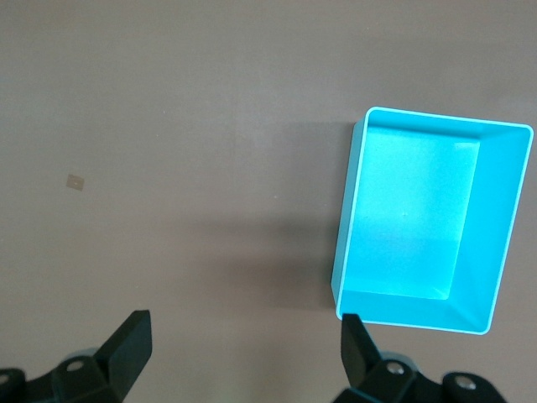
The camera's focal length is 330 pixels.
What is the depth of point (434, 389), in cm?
10.1
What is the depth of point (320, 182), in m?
0.556
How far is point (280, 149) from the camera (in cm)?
54.8
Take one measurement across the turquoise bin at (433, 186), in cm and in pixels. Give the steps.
Physical size ≈ 31.5 cm
Opposite edges: (415, 325), (445, 116)
Apparent size = √((445 - 415)² + (325 - 116)²) = 211 px
